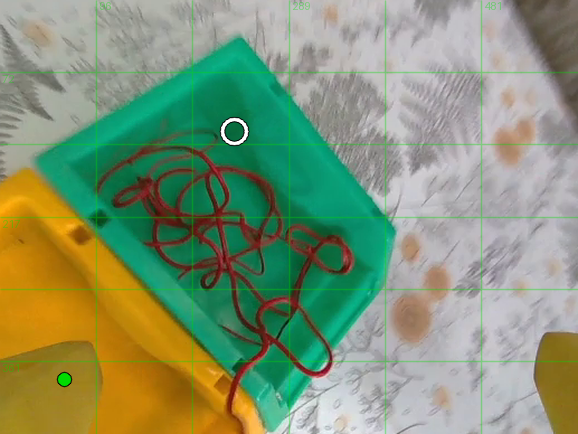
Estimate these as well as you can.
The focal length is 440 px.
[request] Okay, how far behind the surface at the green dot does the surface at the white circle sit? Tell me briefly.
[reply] Close to 7.2 inches.
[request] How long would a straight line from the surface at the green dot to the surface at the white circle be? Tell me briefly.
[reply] Best guess: 7.9 inches.
